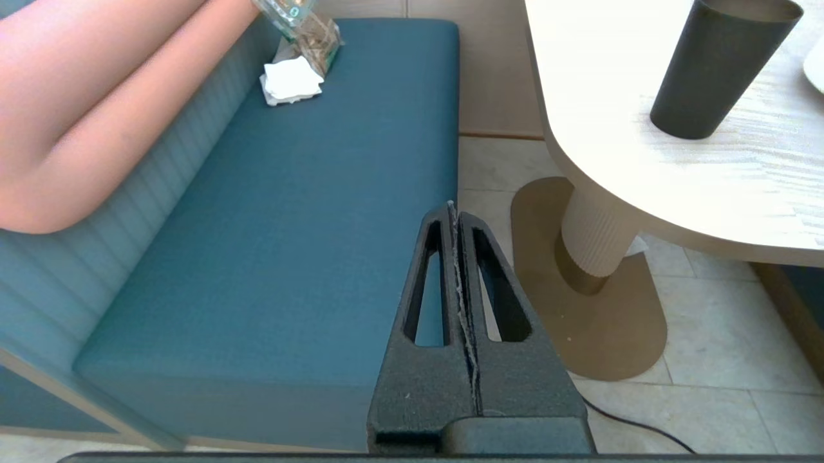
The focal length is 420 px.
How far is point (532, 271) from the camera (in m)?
1.271
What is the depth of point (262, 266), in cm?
70.1
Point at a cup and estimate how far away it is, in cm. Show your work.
Pixel: (721, 67)
Opposite edges: (682, 32), (750, 83)
Size in pixels = √((750 − 682)² + (83 − 32)²) = 85 px
Physical size ≈ 7.8 cm
Depth = focal length × physical size / size in pixels = 420 × 7.8 / 85 = 38.5 cm
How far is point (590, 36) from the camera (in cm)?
57.7
